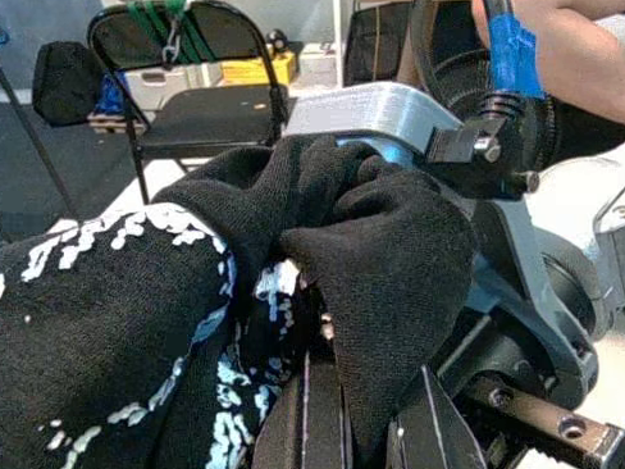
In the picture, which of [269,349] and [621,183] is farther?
[621,183]

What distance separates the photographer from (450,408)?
0.245 feet

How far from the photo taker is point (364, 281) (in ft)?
0.27

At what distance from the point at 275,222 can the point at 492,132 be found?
0.06m

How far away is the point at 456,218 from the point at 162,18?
1081 mm

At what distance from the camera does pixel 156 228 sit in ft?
0.29

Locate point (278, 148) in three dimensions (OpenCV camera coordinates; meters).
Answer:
(-0.008, -0.021, 0.126)

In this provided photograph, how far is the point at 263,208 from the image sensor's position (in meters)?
0.09

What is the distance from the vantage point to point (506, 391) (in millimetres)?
145

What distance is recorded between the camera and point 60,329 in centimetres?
7.4

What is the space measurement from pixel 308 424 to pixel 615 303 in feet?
0.68

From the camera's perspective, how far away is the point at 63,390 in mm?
70

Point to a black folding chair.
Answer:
(183, 99)

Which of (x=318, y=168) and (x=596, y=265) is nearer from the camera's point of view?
(x=318, y=168)

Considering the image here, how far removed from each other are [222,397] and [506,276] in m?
0.11

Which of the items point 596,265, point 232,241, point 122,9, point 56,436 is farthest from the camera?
point 122,9

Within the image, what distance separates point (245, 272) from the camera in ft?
0.32

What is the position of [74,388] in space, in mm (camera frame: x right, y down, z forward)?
(-33, 21, 71)
